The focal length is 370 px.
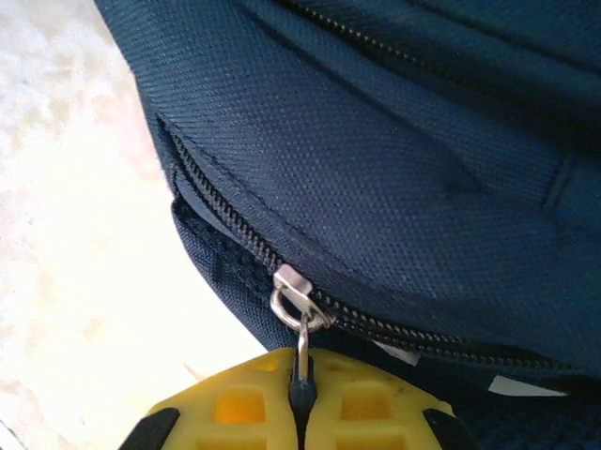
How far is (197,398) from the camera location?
0.220 ft

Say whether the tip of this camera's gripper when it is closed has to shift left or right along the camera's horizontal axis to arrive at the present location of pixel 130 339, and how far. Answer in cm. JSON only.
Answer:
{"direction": "left", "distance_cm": 7.9}

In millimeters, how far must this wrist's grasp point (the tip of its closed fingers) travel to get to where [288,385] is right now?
22

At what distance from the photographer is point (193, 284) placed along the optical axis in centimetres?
16.5

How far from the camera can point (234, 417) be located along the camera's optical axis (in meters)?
0.070

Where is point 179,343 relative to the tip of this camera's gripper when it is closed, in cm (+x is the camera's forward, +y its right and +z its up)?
(7.1, -5.4, -1.6)

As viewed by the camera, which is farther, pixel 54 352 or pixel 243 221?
pixel 54 352

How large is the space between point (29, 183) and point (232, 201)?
0.504 ft

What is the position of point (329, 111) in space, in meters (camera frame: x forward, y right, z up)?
(0.079, 0.006, 0.025)

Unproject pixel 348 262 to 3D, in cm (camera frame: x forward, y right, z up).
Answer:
(7.9, 1.0, -0.7)

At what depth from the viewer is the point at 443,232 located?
0.245ft

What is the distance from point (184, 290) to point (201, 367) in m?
0.034

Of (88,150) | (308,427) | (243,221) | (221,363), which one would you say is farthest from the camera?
(88,150)

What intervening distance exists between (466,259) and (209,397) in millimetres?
57

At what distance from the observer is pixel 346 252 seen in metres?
0.079

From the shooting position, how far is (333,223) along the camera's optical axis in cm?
7.8

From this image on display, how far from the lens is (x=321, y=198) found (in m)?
0.079

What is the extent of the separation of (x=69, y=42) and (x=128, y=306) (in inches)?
5.51

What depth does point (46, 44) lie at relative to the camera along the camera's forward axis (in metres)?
0.192

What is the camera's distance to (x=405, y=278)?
75 mm

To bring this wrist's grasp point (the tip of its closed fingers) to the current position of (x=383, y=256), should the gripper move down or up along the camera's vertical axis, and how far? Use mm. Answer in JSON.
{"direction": "up", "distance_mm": 30}

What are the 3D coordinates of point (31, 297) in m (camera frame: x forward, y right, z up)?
(0.181, -0.134, -0.034)

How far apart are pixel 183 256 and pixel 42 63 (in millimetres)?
132

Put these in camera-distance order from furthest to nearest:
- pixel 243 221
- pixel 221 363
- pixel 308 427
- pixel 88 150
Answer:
pixel 88 150, pixel 221 363, pixel 243 221, pixel 308 427

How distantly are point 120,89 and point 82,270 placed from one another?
0.091 metres

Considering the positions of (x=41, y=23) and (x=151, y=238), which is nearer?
(x=151, y=238)

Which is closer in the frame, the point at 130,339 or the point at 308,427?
the point at 308,427
